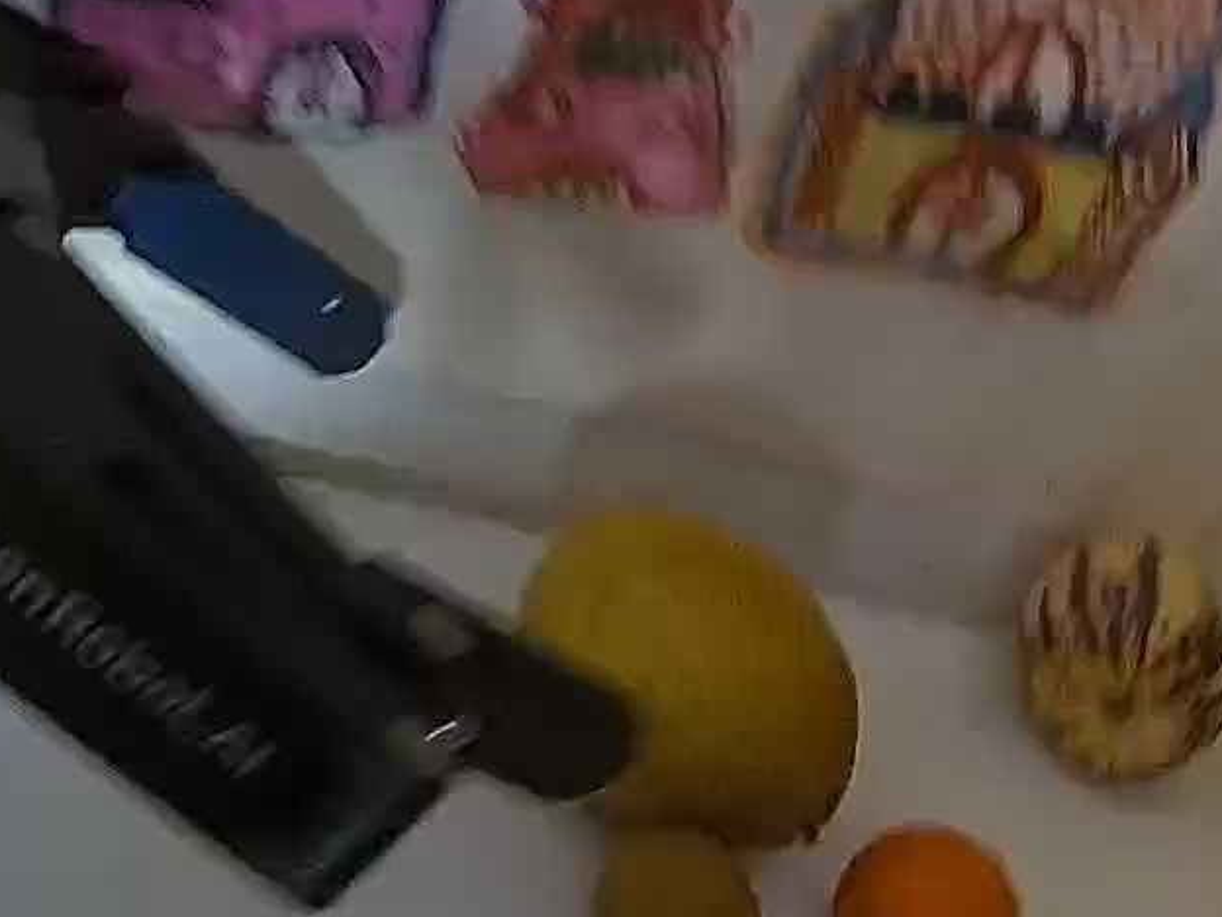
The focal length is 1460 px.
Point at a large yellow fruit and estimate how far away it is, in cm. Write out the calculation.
Position in the image: (729, 667)
Edges: (625, 511), (774, 846)
Apparent size = sqrt((774 - 625)^2 + (846 - 511)^2) = 367 px
Actual size: about 6.4 cm
Distance = focal length * actual size / apparent size = 1460 * 6.4 / 367 = 25.5 cm
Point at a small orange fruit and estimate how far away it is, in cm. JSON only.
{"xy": [925, 906], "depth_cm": 25.0}
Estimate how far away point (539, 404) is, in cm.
29.3
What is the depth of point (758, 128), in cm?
25.3
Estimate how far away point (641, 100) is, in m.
0.247
